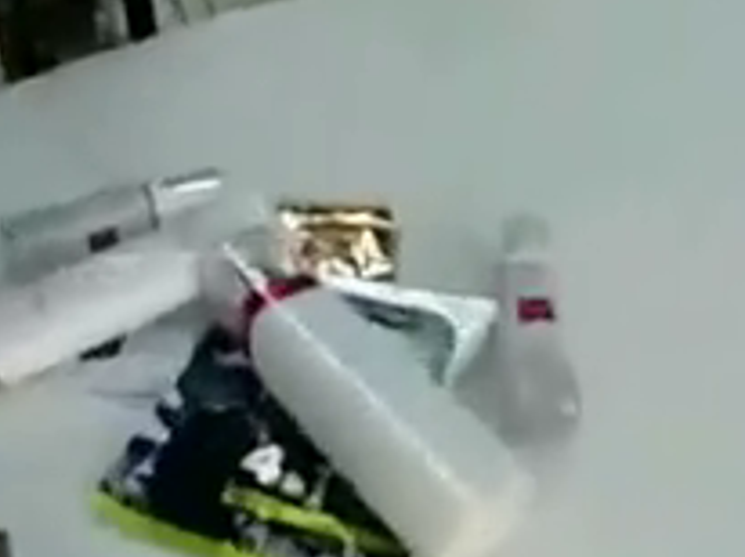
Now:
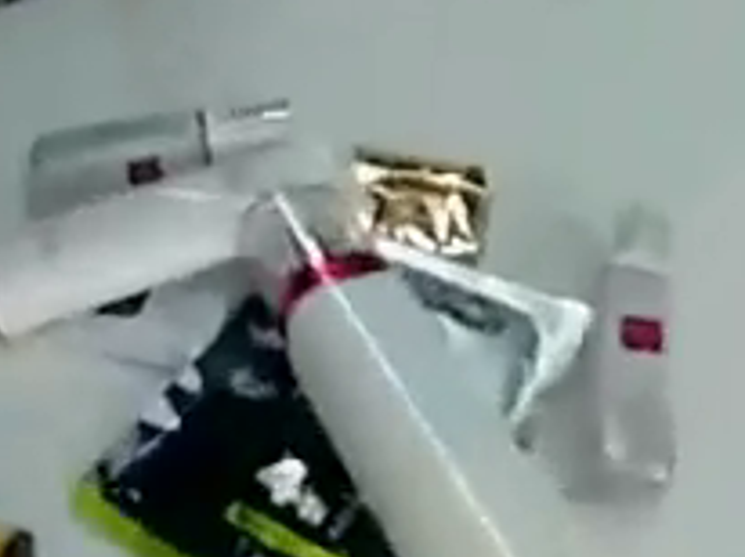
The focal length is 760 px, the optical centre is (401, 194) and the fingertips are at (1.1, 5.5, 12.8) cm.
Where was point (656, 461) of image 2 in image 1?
[563, 398]
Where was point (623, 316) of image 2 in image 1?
[519, 299]
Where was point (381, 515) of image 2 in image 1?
[353, 478]
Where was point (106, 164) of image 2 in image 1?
[67, 237]
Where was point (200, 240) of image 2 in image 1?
[167, 283]
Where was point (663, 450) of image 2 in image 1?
[568, 390]
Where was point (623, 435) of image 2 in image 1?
[533, 384]
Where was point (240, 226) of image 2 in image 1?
[197, 270]
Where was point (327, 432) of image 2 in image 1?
[297, 422]
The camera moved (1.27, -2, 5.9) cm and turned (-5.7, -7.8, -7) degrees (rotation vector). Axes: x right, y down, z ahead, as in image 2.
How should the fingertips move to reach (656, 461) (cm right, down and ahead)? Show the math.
Match in image 1: (563, 398)
Lens distortion: too large to triangulate
Depth ≈ 19.9 cm
Right of the camera ≈ 7.3 cm
Down from the camera ≈ 7.6 cm
Offset = (right, down, depth) − fingertips = (7.3, 7.6, 19.9) − (1.1, 5.5, 12.8) = (6.2, 2.1, 7.1) cm
Would the fingertips close on that exact spot? no
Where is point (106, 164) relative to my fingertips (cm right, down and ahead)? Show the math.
Match in image 1: (67, 237)
Lens distortion: too large to triangulate
Depth ≈ 31.3 cm
Right of the camera ≈ -12.8 cm
Down from the camera ≈ -1.3 cm
Offset = (right, down, depth) − fingertips = (-12.8, -1.3, 31.3) − (1.1, 5.5, 12.8) = (-13.9, -6.8, 18.5) cm
Would the fingertips close on that exact spot? no
